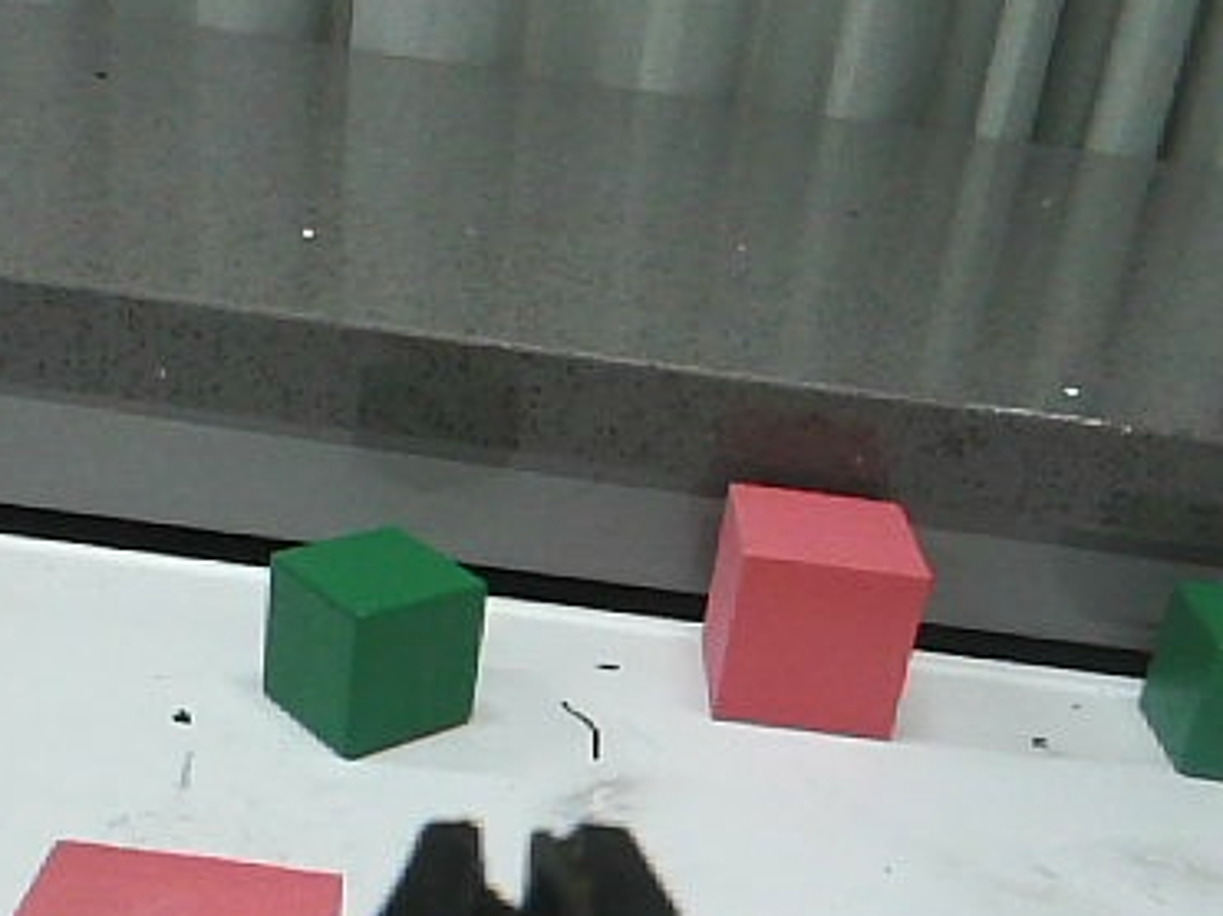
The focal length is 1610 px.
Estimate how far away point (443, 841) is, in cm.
11.9
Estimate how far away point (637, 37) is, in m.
1.113
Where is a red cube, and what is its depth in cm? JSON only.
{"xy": [822, 578], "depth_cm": 50.0}
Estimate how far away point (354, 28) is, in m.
1.143
